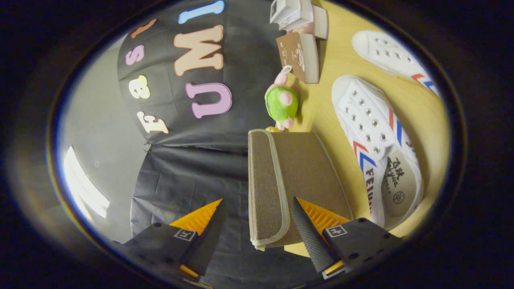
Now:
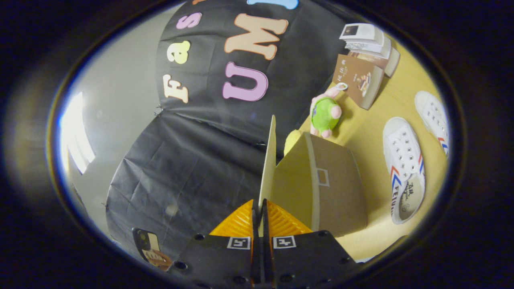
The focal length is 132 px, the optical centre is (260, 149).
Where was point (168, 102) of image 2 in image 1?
[152, 136]
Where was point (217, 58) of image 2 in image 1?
[175, 83]
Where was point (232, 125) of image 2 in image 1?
[216, 141]
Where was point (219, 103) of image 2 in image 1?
[196, 124]
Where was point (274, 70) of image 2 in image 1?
[230, 76]
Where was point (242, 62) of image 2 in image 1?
[198, 79]
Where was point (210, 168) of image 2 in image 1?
[208, 187]
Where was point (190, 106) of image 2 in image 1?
[173, 135]
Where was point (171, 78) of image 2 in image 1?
[144, 114]
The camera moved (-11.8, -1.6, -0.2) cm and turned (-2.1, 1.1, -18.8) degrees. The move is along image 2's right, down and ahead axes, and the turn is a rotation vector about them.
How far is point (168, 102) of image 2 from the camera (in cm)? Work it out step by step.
Match in image 1: (152, 136)
Lens distortion: too large to triangulate
Depth by eye ≈ 107.7 cm
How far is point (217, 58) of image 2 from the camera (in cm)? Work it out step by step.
Match in image 1: (175, 83)
Lens distortion: too large to triangulate
Depth by eye ≈ 65.7 cm
